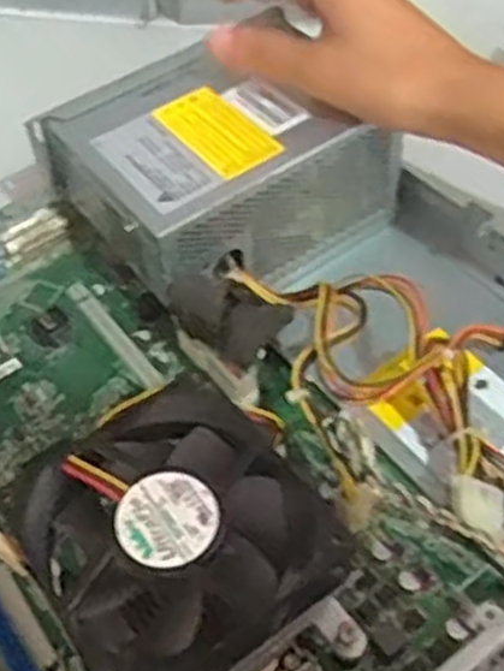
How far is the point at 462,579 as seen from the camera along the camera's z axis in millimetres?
369

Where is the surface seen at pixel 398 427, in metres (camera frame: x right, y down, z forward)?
(0.067, 0.041, 0.420)

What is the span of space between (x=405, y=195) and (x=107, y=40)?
293 millimetres

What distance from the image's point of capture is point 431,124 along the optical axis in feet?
1.308

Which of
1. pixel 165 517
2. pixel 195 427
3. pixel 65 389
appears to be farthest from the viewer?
pixel 65 389

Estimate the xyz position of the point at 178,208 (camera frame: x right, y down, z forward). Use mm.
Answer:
(-33, -58, 395)

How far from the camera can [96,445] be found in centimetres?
32.8

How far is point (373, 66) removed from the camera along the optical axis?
1.309 feet

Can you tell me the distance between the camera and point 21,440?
0.413m

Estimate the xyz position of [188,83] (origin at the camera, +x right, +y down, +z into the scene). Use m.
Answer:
(-0.033, -0.131, 0.450)

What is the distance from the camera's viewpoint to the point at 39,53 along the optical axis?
0.681 meters

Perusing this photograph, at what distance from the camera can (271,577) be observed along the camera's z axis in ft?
0.989

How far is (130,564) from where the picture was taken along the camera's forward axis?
302mm

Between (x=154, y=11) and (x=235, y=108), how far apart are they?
9.92 inches

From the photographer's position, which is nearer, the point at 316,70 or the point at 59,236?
the point at 316,70

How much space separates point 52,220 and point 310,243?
0.146 m

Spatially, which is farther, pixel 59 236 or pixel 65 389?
pixel 59 236

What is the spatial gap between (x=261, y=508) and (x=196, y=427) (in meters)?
0.039

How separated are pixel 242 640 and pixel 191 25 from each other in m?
0.473

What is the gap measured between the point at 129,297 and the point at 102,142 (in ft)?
0.281

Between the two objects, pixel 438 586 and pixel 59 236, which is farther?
pixel 59 236

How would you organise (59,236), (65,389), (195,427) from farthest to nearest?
(59,236), (65,389), (195,427)

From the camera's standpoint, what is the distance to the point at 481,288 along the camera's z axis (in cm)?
47.3
